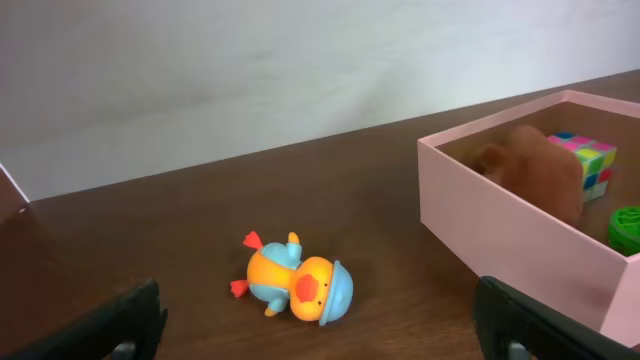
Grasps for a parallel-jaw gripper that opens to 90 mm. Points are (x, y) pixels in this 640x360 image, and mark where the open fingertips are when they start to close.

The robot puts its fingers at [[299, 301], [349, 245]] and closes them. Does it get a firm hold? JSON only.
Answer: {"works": false, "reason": "finger_hits_object"}

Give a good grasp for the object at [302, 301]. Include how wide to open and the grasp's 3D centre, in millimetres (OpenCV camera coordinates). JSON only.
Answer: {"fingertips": [[278, 325], [353, 267]], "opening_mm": 83, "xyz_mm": [-2, 99, 282]}

